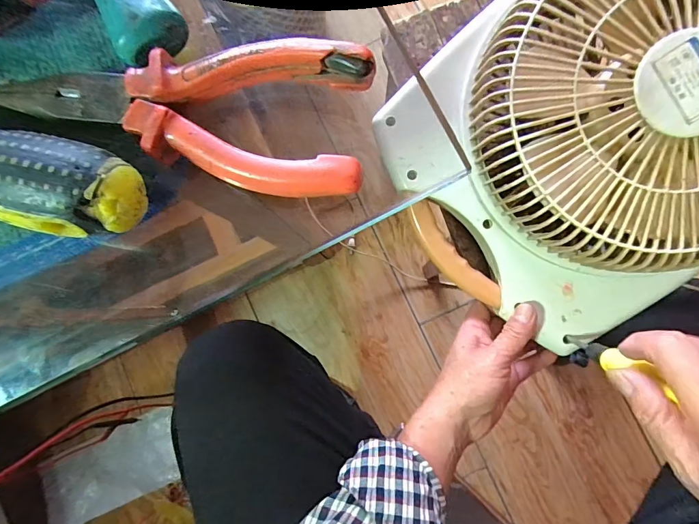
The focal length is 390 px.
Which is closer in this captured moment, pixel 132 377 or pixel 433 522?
pixel 433 522

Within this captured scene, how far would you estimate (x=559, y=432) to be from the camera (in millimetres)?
724

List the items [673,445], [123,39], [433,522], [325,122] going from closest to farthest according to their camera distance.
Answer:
[123,39], [673,445], [433,522], [325,122]

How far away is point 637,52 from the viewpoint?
283mm

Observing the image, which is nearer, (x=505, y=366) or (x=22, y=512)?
(x=505, y=366)

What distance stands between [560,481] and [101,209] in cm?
84.8

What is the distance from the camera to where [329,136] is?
2.813 ft

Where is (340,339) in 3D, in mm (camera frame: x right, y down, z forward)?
(-17, 149, 753)

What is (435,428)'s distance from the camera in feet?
1.097

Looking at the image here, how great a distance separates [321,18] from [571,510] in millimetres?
1028

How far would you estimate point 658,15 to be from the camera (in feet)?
0.910

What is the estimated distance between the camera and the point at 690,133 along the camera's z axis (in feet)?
0.910

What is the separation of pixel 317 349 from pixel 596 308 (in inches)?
19.58

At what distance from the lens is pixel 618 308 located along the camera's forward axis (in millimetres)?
359

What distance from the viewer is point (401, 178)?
1.251ft

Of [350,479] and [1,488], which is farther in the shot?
[1,488]

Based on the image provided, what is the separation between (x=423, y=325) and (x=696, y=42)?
22.20 inches

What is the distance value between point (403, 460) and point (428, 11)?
477 millimetres

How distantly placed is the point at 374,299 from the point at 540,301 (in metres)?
0.418

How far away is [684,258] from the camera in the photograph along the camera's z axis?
294 mm

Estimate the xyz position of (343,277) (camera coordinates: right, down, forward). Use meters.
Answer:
(-0.012, 0.031, 0.776)

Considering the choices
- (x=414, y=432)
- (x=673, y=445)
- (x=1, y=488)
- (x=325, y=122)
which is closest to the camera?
(x=673, y=445)

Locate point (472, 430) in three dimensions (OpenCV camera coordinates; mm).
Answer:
(112, 153, 355)
